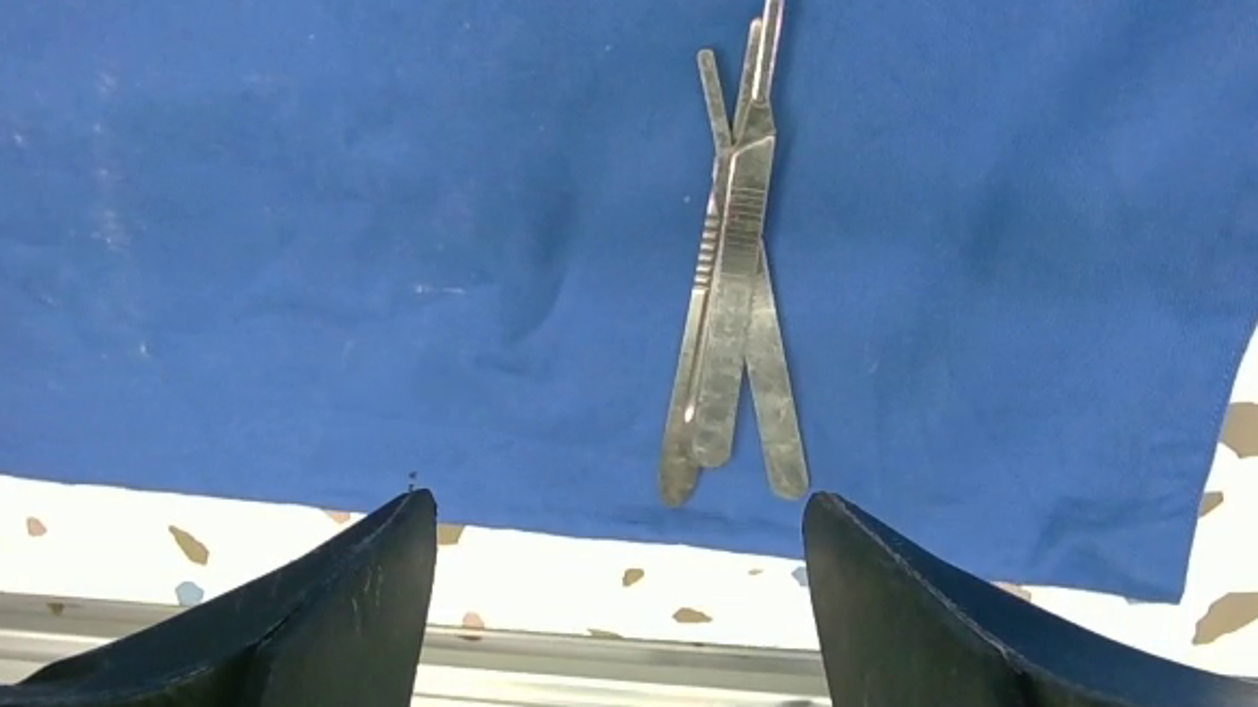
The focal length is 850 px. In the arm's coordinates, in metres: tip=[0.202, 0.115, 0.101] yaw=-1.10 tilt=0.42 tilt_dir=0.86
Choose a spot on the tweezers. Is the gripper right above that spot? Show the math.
Tweezers: pixel (731, 334)
Going straight down, the gripper lands at: (677, 325)
Error right in the picture ≈ 0.014 m
Error up in the picture ≈ -0.001 m
Picture right, in the arm's axes = (cos(yaw), sin(yaw)) = (cos(-1.10), sin(-1.10)) = (0.454, -0.891)
Picture up, in the arm's axes = (-sin(yaw), cos(yaw)) = (0.891, 0.454)
Move = error right × picture right + error up × picture up = 0.014 × (0.454, -0.891) + (-0.001) × (0.891, 0.454) = (0.005, -0.013) m
Target = tip + move = (0.202, 0.115) + (0.005, -0.013) = (0.207, 0.102) m
Length of the move = √(0.005² + (-0.013)²) = 0.014 m
Lined up (within 0.02 m)? 0.014 < 0.02, so yes
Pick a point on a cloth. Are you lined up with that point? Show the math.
Cloth: pixel (314, 180)
Going straight down, the gripper lands at: (677, 325)
Error right in the picture ≈ -0.094 m
Error up in the picture ≈ 0.036 m
Picture right, in the arm's axes = (cos(yaw), sin(yaw)) = (cos(-1.10), sin(-1.10)) = (0.454, -0.891)
Picture up, in the arm's axes = (-sin(yaw), cos(yaw)) = (0.891, 0.454)
Move = error right × picture right + error up × picture up = -0.094 × (0.454, -0.891) + 0.036 × (0.891, 0.454) = (-0.011, 0.100) m
Target = tip + move = (0.202, 0.115) + (-0.011, 0.100) = (0.191, 0.215) m
Length of the move = √((-0.011)² + 0.100²) = 0.101 m
Lined up (within 0.02 m)? 0.101 ≥ 0.02, so no
